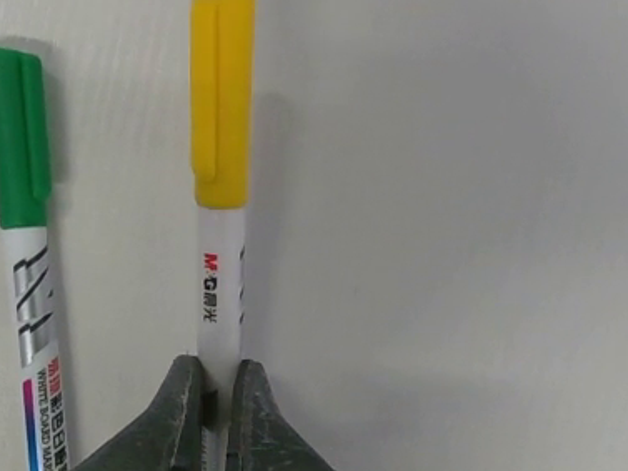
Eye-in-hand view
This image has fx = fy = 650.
Question: Range to the grey-white pen seen at 219,285?
Answer: Around 13 centimetres.

Question: Range to the green cap seen at 15,135?
Answer: Around 14 centimetres.

Question: Range to the yellow cap seen at 222,94?
Answer: Around 12 centimetres.

Question: Range to the spot at 292,165?
Answer: Around 17 centimetres.

Question: Range to the spot at 285,358?
Answer: Around 17 centimetres.

Question: Range to the spot at 44,75?
Answer: Around 15 centimetres.

Question: Distance of the spot at 254,327 from the lens?
Answer: Around 17 centimetres.

Question: What is the distance between the camera and the spot at 403,89?
Answer: Around 18 centimetres.

